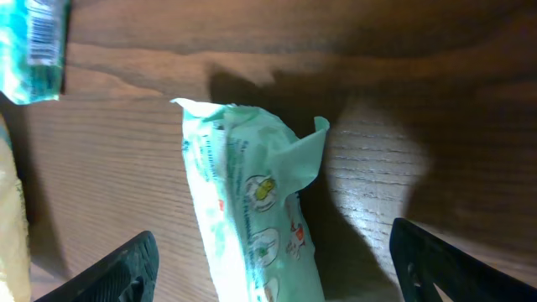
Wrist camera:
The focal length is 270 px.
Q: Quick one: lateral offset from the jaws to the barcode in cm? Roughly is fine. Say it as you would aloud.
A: left by thirteen centimetres
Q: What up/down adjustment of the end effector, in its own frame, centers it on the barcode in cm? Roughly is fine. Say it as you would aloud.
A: up by six centimetres
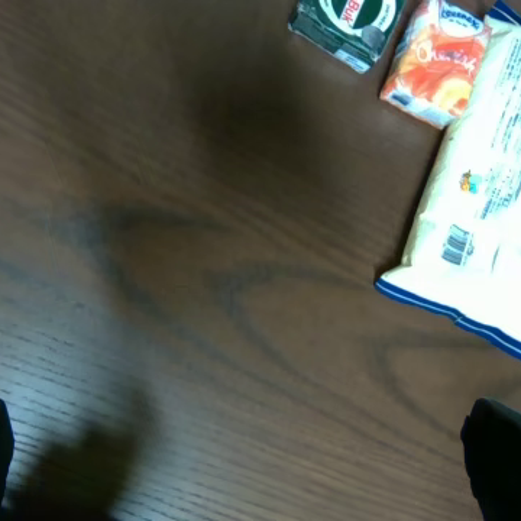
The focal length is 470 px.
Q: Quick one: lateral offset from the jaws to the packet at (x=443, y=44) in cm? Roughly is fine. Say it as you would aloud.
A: right by fourteen centimetres
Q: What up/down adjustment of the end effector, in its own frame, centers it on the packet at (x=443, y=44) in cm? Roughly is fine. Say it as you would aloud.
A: up by seven centimetres
